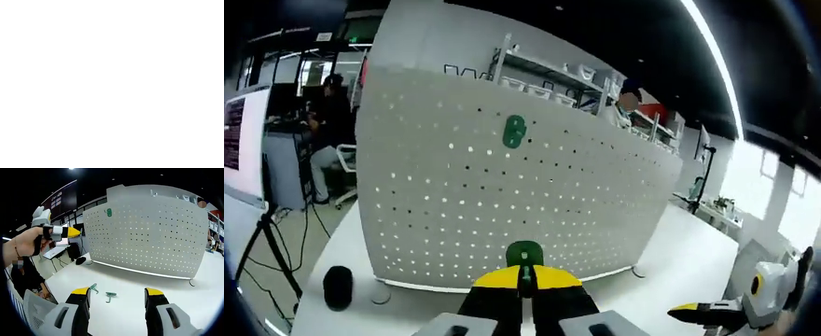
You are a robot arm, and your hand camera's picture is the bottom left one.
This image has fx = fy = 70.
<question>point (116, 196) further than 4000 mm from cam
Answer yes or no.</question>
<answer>No.</answer>
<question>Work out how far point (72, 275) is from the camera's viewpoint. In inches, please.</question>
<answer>That's 15.9 in.</answer>
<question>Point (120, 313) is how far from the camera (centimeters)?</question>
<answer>I'd say 19.1 cm.</answer>
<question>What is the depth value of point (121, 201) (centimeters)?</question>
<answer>Looks like 27.2 cm.</answer>
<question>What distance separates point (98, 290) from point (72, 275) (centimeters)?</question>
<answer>Somewhere around 23.6 cm.</answer>
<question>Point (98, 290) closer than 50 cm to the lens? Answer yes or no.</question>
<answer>Yes.</answer>
